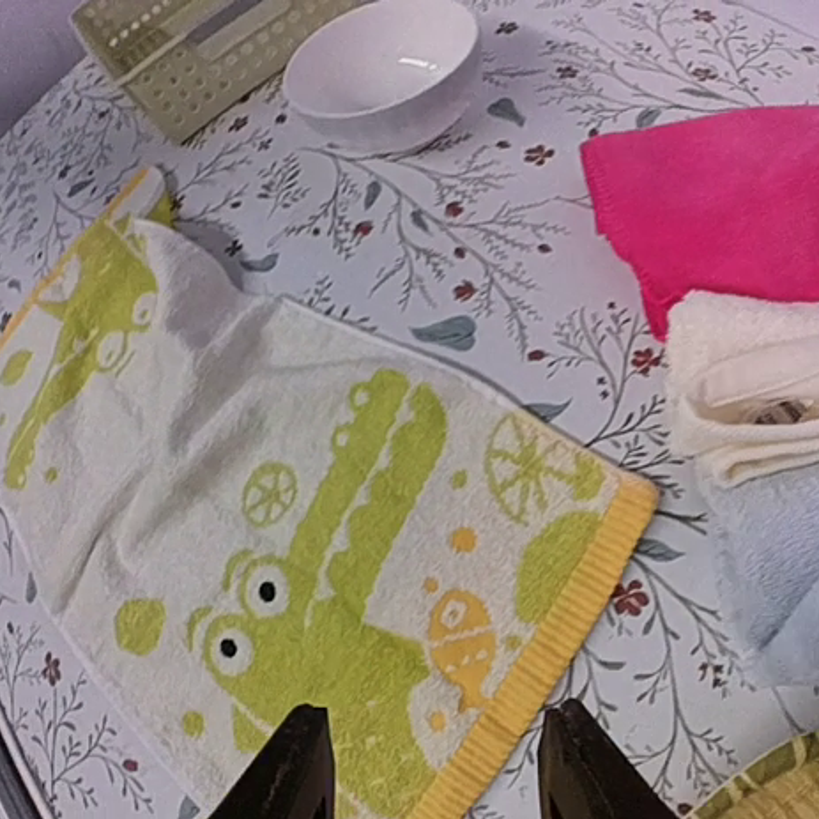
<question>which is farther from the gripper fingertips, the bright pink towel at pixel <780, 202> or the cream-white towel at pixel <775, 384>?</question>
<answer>The bright pink towel</answer>
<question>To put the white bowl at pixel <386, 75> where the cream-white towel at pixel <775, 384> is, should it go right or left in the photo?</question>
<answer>Right</answer>
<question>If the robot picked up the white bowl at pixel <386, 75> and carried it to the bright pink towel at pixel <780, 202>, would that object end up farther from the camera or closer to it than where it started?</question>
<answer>Closer</answer>
